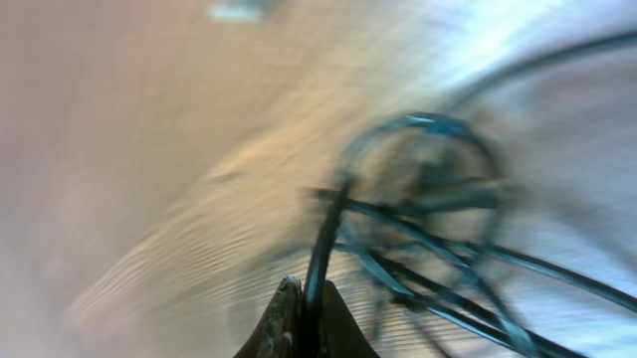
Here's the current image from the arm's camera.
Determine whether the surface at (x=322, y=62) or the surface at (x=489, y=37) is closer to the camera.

The surface at (x=489, y=37) is the nearer one.

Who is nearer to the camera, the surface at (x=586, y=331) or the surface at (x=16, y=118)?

The surface at (x=586, y=331) is nearer the lens.

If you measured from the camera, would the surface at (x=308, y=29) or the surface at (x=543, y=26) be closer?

Closer: the surface at (x=543, y=26)

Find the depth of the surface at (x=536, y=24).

109 millimeters from the camera.

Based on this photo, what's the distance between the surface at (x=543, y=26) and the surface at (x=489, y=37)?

I get 16 millimeters.

